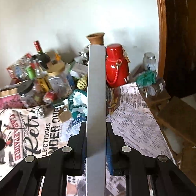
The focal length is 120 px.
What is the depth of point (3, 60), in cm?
68.9
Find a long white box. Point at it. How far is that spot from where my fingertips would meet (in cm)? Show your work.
Where the fingertips would meet: pixel (94, 129), depth ≈ 12.9 cm
Long white box: pixel (95, 115), depth ≈ 9.1 cm
Ahead = object depth − fingertip depth = 9.1 − 12.9 = -3.8 cm
Right of the fingertips ≈ 0.0 cm
Down from the fingertips ≈ -2.2 cm
Distance = √(ahead² + right² + down²) = √((-3.8)² + 0.0² + (-2.2)²) = 4.4 cm
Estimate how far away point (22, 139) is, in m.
0.425
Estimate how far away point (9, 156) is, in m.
0.380
